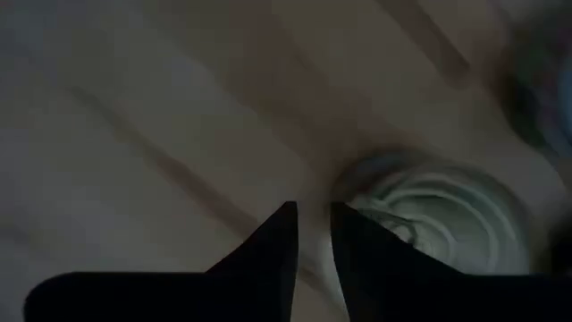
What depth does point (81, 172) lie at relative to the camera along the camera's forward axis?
146 millimetres

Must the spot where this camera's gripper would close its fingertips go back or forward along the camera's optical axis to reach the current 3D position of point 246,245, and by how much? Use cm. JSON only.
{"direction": "back", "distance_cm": 4.0}

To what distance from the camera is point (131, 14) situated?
0.425 ft

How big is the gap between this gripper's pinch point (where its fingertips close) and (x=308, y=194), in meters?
0.048

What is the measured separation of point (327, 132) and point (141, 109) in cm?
9.2

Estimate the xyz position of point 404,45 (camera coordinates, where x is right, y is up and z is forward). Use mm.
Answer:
(57, 57, 140)

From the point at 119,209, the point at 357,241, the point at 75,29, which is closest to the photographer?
the point at 357,241

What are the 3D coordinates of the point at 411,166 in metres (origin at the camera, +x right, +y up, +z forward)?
(0.067, -0.002, 0.157)

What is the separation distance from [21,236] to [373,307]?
0.183 m

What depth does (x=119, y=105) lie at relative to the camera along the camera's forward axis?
139mm

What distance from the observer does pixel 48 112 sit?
0.452 ft

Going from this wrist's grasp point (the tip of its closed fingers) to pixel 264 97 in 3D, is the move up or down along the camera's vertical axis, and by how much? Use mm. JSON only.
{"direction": "up", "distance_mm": 50}

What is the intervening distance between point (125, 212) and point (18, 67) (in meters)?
0.082

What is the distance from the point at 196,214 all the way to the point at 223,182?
0.023m

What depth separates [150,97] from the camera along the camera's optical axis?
0.456ft

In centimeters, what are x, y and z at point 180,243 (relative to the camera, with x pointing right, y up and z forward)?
(-5.9, -4.5, 16.0)

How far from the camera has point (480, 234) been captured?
16.8 centimetres

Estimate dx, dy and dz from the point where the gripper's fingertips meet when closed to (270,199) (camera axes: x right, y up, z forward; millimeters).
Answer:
(-20, -2, 47)

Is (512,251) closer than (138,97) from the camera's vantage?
No

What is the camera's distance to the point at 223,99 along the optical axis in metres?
0.142

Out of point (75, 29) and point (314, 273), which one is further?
point (314, 273)

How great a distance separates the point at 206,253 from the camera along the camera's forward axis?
0.162 meters

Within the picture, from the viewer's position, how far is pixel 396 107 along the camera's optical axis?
5.83 inches

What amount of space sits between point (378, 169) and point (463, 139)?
48 millimetres

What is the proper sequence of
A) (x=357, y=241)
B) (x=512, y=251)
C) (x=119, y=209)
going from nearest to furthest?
1. (x=357, y=241)
2. (x=119, y=209)
3. (x=512, y=251)

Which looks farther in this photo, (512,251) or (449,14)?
(512,251)

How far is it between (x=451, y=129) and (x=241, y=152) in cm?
11.1
